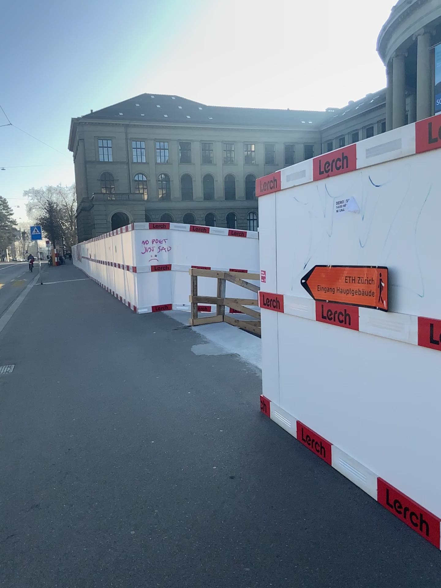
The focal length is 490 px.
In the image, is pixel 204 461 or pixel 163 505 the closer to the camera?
pixel 163 505

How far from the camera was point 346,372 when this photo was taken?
10.2ft

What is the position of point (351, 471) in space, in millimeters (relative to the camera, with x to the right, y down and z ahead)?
(843, 1171, 3115)

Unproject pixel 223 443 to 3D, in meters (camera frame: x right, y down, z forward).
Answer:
(0.03, 1.21, 3.79)

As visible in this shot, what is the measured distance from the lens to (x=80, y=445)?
3844mm

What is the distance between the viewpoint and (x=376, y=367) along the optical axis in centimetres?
281

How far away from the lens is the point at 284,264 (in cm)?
386

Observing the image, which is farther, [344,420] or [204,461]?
[204,461]

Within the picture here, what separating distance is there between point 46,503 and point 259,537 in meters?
1.38

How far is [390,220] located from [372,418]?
1157 mm

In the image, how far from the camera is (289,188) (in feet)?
12.2

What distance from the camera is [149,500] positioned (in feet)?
9.83

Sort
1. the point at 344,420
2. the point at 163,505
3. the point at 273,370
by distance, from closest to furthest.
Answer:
the point at 163,505
the point at 344,420
the point at 273,370

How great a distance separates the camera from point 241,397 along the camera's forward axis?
4.94 meters

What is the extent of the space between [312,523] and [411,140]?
209 centimetres

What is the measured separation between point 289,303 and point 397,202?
4.64 ft

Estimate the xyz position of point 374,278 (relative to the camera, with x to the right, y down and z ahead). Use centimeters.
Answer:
(89, -6, 280)

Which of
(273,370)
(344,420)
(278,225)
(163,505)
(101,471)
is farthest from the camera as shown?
(273,370)

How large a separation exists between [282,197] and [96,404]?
8.94ft

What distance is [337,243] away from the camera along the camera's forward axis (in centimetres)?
316

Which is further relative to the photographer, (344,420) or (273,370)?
(273,370)

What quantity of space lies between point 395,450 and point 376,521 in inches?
15.4

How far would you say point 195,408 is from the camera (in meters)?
4.61
